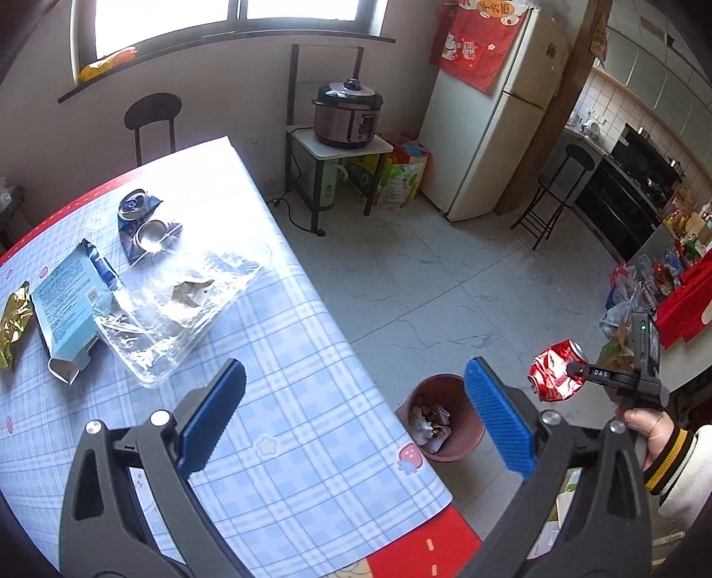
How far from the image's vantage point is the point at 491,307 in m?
1.244

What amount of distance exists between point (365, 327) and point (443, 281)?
1.563 ft

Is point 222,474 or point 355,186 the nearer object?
point 222,474

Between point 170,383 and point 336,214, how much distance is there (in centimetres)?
133.1

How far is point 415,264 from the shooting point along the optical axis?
1319mm

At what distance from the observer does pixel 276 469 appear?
0.170 m

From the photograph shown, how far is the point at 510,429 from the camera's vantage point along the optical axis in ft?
0.227

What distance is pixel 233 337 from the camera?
228mm

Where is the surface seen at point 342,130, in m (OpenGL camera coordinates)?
(-0.056, 0.615, -0.960)

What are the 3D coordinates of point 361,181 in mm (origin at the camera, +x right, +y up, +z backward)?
(25, 575, -1443)

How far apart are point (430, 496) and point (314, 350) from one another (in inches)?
6.48

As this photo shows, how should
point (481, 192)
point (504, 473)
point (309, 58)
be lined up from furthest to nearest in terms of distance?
1. point (481, 192)
2. point (309, 58)
3. point (504, 473)

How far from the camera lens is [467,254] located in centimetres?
143.2

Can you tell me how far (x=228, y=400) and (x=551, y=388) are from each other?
0.425 metres

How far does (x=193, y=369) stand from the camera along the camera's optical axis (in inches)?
7.98

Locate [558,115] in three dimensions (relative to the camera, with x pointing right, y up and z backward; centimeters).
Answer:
(125.7, 105.9, -109.6)

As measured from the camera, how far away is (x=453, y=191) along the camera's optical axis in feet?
4.679

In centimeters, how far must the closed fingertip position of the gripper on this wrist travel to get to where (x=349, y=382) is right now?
10.3

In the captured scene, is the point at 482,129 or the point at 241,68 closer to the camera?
the point at 241,68

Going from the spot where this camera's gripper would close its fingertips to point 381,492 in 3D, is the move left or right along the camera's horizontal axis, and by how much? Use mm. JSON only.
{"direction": "right", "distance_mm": 20}

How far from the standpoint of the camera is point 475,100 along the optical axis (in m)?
1.033

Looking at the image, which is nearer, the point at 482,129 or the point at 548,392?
the point at 548,392

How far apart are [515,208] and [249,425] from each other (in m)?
2.198

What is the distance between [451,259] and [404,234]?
0.285 meters

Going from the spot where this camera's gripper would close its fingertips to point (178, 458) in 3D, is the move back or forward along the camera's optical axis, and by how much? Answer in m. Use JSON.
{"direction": "back", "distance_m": 0.077}

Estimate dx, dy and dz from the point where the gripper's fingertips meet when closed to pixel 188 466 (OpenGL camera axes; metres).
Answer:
(-0.049, -0.019, 0.075)

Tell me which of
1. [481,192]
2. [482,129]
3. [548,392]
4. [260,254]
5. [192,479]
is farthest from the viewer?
[481,192]
